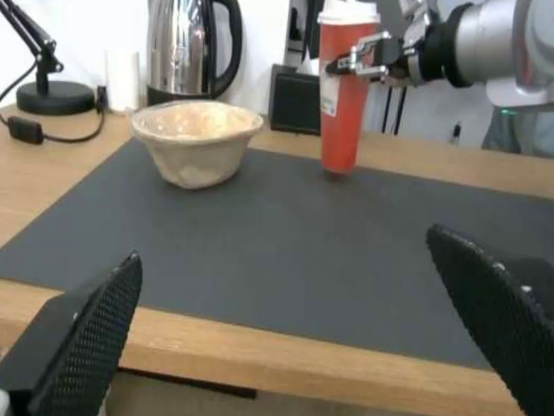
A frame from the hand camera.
[request] camera to point (191, 96) distance pls
Give it in cm.
[reply] Approx. 74.5 cm
[request] How do point (499, 77) and point (541, 311) compare, which is closer to the camera?
[reply] Point (541, 311)
[request] Estimate how far from the lens point (289, 314) is. Give it in cm.
[reply] Approx. 30.4 cm
[request] Need to know if point (506, 235) is further from the camera than point (194, 23).
[reply] No
[request] How far off is point (353, 363) from whoever took this picture (cm)?
[reply] Approx. 27.0 cm
